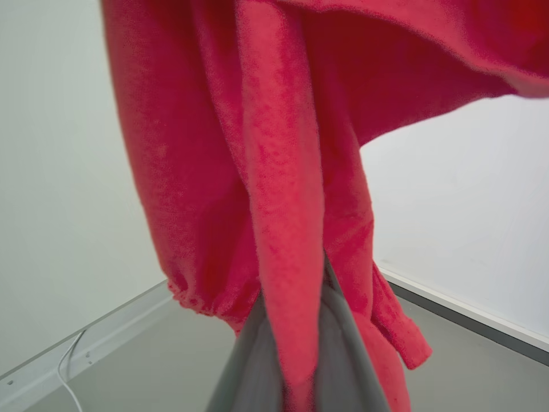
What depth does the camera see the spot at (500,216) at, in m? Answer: 0.496 meters
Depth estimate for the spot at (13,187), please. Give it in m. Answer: 0.456 meters
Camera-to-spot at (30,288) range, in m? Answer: 0.486 meters
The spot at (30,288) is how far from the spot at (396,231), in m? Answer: 0.773 meters
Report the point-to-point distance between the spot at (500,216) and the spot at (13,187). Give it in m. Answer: 0.845 meters
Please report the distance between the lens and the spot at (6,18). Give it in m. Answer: 0.451 meters
